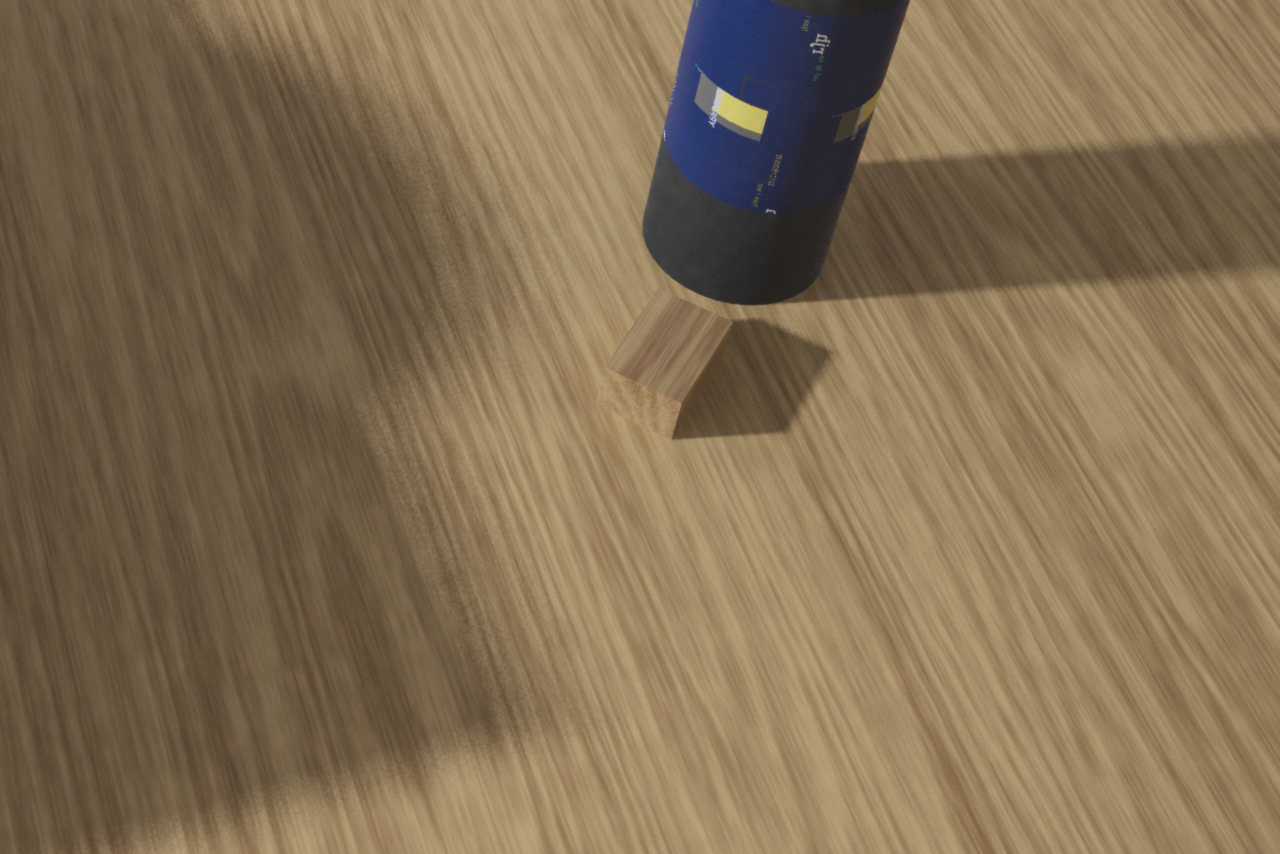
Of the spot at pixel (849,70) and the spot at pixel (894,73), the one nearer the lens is the spot at pixel (849,70).
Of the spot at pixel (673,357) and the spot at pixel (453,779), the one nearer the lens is the spot at pixel (453,779).
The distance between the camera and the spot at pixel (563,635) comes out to 592 millimetres.
